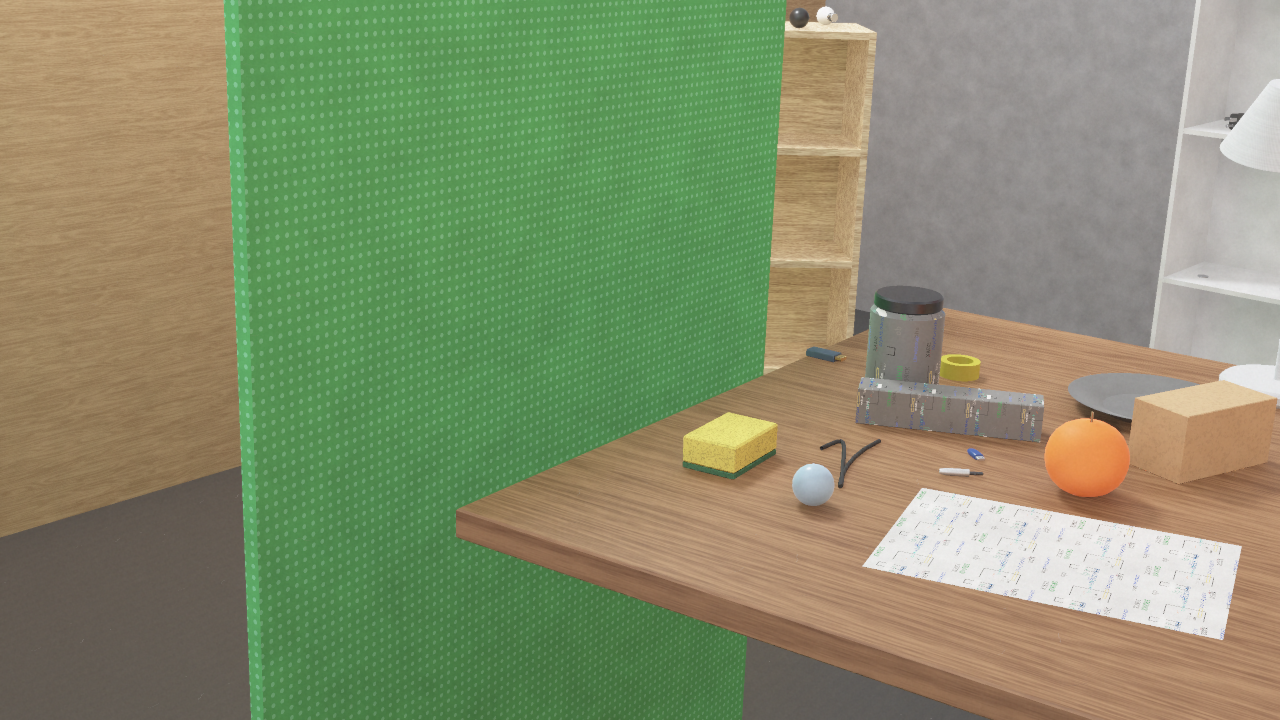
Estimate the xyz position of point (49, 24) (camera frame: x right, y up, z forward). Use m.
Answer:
(-1.231, 0.699, 3.339)

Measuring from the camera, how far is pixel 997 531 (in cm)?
147.3

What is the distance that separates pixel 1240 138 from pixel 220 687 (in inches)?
77.69

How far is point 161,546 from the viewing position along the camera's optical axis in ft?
11.469

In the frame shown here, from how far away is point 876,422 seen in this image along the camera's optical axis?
5.727 feet

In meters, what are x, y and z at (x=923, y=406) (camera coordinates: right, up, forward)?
(0.306, -0.050, 1.729)

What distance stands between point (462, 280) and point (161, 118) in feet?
6.621

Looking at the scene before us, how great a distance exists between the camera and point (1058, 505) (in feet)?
5.056

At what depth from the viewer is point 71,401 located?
11.719 feet

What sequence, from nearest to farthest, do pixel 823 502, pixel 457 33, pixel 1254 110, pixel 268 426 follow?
pixel 823 502 → pixel 268 426 → pixel 457 33 → pixel 1254 110

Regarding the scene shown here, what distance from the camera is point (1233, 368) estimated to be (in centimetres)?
194.5

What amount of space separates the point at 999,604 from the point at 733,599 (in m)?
0.221

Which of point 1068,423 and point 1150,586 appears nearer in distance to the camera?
point 1150,586

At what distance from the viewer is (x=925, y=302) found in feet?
5.766

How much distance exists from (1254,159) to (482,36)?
37.39 inches

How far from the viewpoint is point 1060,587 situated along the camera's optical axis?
136.0 centimetres

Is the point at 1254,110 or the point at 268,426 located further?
the point at 1254,110
